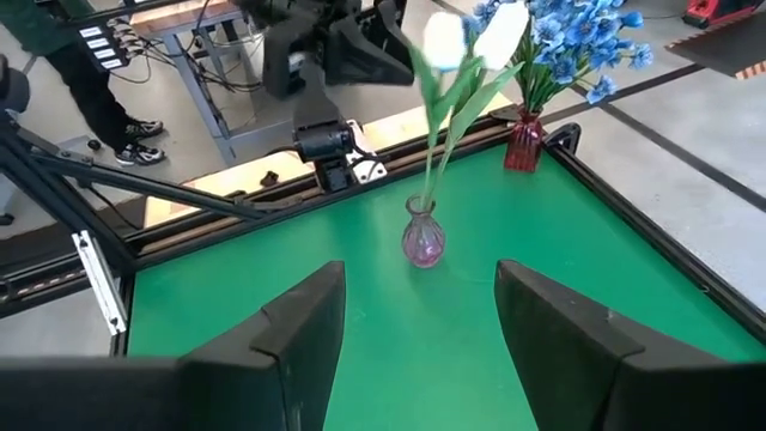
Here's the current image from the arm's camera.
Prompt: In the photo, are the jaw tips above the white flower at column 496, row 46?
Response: No.

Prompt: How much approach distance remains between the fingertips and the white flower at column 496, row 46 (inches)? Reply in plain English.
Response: To be level with the white flower at column 496, row 46, the gripper must still advance 11.3 inches.

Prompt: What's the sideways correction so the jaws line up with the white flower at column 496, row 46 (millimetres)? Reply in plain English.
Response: The lateral offset of the white flower at column 496, row 46 from the gripper fingertips is 93 millimetres right.

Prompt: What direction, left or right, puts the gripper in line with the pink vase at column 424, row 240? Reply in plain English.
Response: To center on the pink vase at column 424, row 240, the arm must translate right.

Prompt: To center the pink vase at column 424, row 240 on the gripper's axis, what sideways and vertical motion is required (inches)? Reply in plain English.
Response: The alignment correction needed for the pink vase at column 424, row 240 in the gripper frame is 1.8 inches right and 6.2 inches down.

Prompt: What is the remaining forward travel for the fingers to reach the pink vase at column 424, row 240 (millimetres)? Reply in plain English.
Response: Along the gripper's pointing direction, the pink vase at column 424, row 240 lies ahead of the fingertips by 371 millimetres.

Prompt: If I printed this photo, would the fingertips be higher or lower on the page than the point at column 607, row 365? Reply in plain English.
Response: In the photo, the fingertips appear higher than the point at column 607, row 365.

